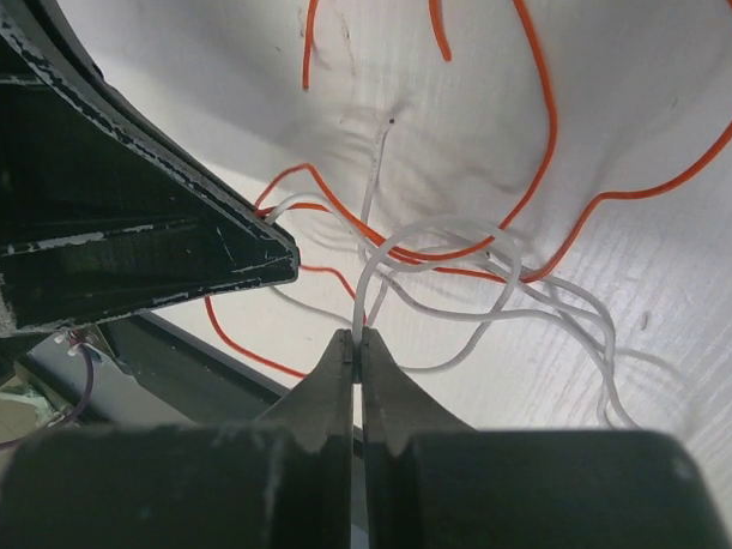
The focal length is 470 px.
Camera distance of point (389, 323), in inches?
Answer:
Close to 8.4 in.
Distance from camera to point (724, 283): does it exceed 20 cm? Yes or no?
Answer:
no
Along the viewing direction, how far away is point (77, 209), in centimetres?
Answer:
12.1 cm from the camera.
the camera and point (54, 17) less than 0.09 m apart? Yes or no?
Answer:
no
